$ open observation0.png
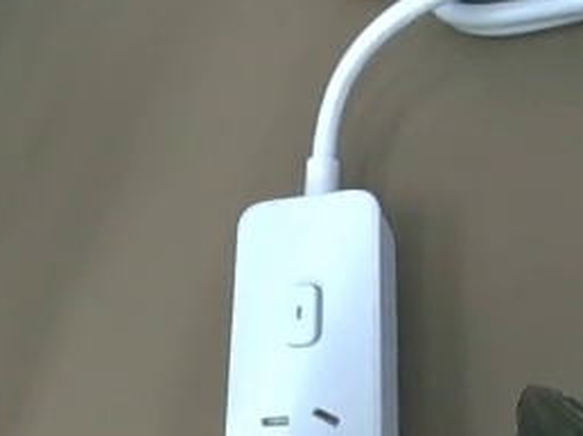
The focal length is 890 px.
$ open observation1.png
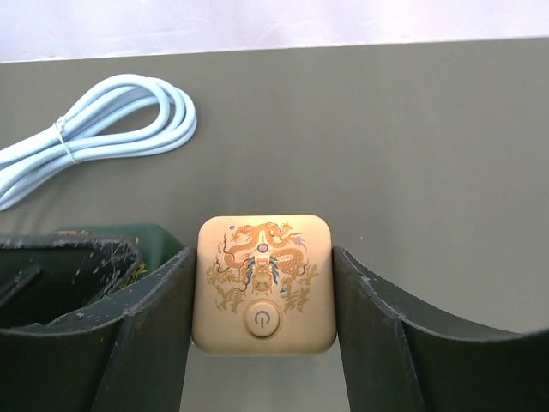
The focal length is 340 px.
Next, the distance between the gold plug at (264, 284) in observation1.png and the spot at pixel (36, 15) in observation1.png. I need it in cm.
28.4 cm
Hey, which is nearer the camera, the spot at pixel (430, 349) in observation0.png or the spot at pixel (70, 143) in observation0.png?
The spot at pixel (430, 349) in observation0.png
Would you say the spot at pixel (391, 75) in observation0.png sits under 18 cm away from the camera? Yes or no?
No
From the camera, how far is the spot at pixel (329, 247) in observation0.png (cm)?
25.1 cm
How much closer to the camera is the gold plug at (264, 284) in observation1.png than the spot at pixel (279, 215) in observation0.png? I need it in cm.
12.8 cm
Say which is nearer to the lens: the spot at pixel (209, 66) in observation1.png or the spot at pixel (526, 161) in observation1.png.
The spot at pixel (526, 161) in observation1.png
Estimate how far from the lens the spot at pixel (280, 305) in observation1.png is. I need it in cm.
13.0 cm
